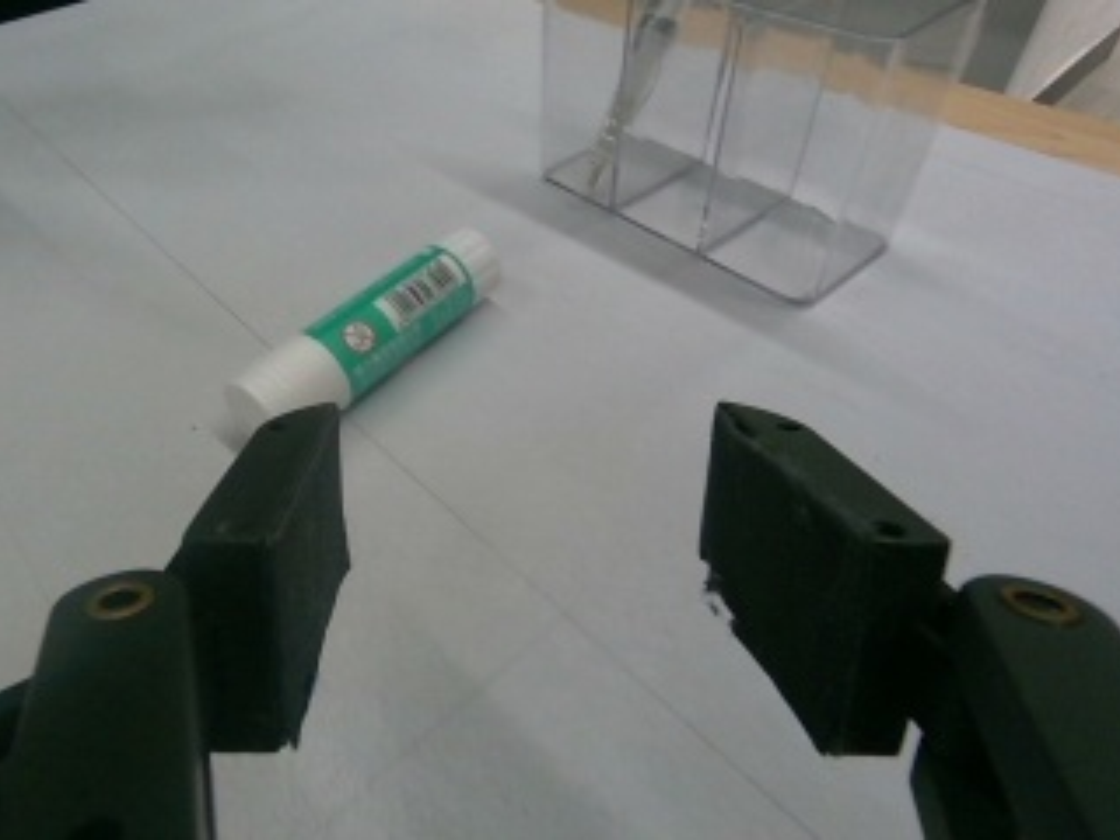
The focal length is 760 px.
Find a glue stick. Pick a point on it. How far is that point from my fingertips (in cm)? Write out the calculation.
Where the fingertips would meet: pixel (517, 462), depth ≈ 11.2 cm
Glue stick: pixel (330, 362), depth ≈ 21.2 cm
Forward = object depth − fingertip depth = 21.2 − 11.2 = 10.0 cm
Right of the fingertips ≈ -4.4 cm
Down from the fingertips ≈ -2.2 cm
Straight-line distance = √(forward² + right² + down²) = √(10.0² + (-4.4)² + (-2.2)²) = 11.1 cm
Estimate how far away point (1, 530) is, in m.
0.205
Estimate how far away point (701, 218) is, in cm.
26.3
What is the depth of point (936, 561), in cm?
6.9
